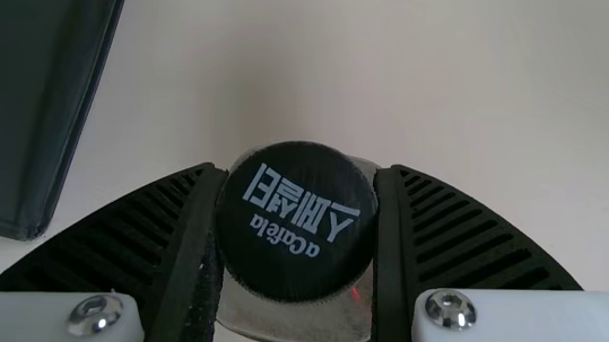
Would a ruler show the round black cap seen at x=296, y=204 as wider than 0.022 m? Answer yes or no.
yes
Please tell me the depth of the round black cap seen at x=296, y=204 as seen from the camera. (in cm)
It's roughly 10.4 cm from the lens.
